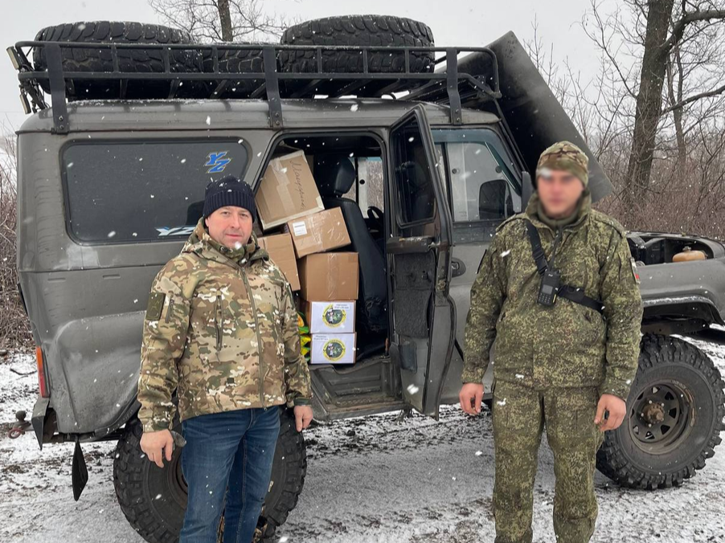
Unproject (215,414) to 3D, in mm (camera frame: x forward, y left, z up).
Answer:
(2340, 535, -521)

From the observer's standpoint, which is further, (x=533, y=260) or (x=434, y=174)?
(x=434, y=174)

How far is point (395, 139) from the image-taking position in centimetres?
343

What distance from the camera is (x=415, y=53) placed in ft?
11.7

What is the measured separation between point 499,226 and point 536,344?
1.69ft

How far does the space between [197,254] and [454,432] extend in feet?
9.74

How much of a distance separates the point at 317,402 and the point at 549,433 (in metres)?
1.23

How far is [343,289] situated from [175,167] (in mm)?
1084

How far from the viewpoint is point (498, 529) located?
8.68 ft

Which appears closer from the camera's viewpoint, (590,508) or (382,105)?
(590,508)

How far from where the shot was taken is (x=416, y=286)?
3220 mm

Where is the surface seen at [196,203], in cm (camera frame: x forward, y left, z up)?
(319, 83, 34)

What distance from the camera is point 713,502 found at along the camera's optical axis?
3505mm

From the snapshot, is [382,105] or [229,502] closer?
[229,502]

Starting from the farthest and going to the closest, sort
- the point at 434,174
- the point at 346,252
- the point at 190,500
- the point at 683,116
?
the point at 683,116
the point at 346,252
the point at 434,174
the point at 190,500

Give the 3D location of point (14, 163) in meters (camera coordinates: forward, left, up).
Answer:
(8.89, 4.83, 1.50)

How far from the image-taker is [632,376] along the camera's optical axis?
2.44m

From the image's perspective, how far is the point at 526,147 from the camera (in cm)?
382

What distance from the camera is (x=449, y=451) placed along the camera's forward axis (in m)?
4.35

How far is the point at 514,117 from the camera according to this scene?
381 cm

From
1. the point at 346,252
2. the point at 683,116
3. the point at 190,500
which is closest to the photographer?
the point at 190,500

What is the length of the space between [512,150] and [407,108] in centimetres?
65

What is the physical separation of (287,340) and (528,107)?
210 centimetres
